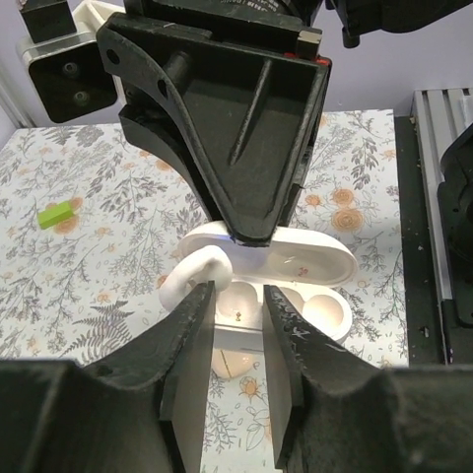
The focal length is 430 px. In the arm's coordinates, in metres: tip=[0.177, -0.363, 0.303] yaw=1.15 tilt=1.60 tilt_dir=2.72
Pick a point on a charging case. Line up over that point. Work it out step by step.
Charging case: pixel (305, 263)
Going straight down, the gripper lands at: (239, 302)
Gap right in the picture: about 0.026 m
Gap up in the picture: about 0.011 m
Picture right, in the arm's axes = (cos(yaw), sin(yaw)) = (cos(1.15), sin(1.15)) = (0.408, 0.913)
Picture up, in the arm's axes = (-sin(yaw), cos(yaw)) = (-0.913, 0.408)
Move = gap right * picture right + gap up * picture up = 0.026 * (0.408, 0.913) + 0.011 * (-0.913, 0.408) = (0.001, 0.028) m
Target = tip + move = (0.177, -0.363) + (0.001, 0.028) = (0.178, -0.335) m
Distance to move = sqrt(0.001^2 + 0.028^2) = 0.028 m
Already lined up (within 0.02 m)? 0.028 >= 0.02, so no
